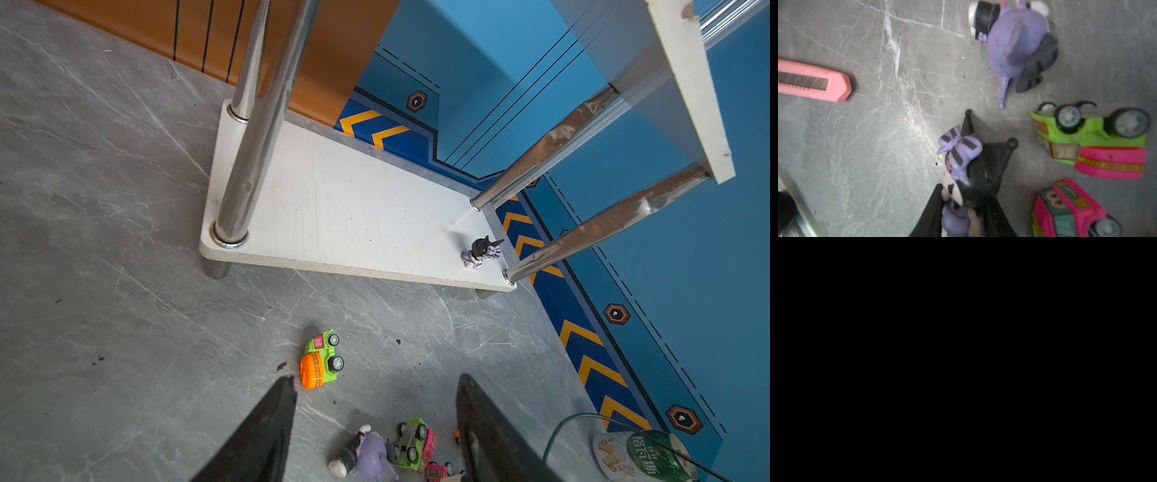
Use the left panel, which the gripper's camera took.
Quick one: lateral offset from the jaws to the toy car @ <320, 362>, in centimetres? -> I need to move sideways to line up with the toy car @ <320, 362>, and the move is 5.1 cm to the left.
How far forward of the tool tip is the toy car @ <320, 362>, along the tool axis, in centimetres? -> To be level with the toy car @ <320, 362>, the gripper must still advance 12.5 cm.
